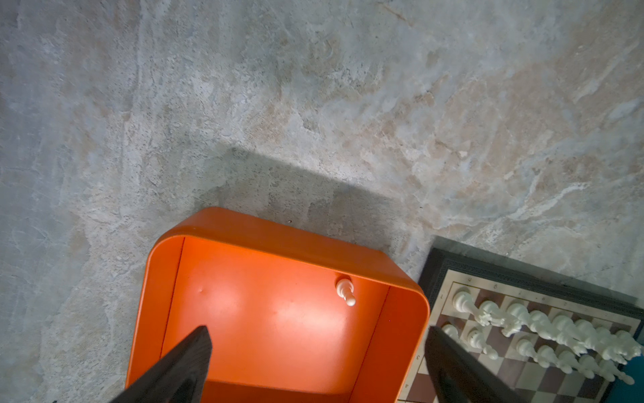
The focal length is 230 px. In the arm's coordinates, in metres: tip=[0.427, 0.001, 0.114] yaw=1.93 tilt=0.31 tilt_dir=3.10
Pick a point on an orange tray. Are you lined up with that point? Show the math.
Orange tray: pixel (278, 230)
Spot straight below the gripper: (300, 247)
Offset right in the image ≈ -0.017 m
Offset up in the image ≈ 0.020 m
Image right, in the arm's axes = (cos(yaw), sin(yaw)) = (cos(1.93), sin(1.93)) = (-0.352, 0.936)
Image up, in the arm's axes = (-sin(yaw), cos(yaw)) = (-0.936, -0.352)
Move = offset right × image right + offset up × image up = -0.017 × (-0.352, 0.936) + 0.020 × (-0.936, -0.352) = (-0.013, -0.023) m
New position = tip + move = (0.427, 0.001) + (-0.013, -0.023) = (0.414, -0.022) m
Distance to move = √((-0.013)² + (-0.023)²) = 0.026 m
Lined up (within 0.02 m)? 0.026 ≥ 0.02, so no
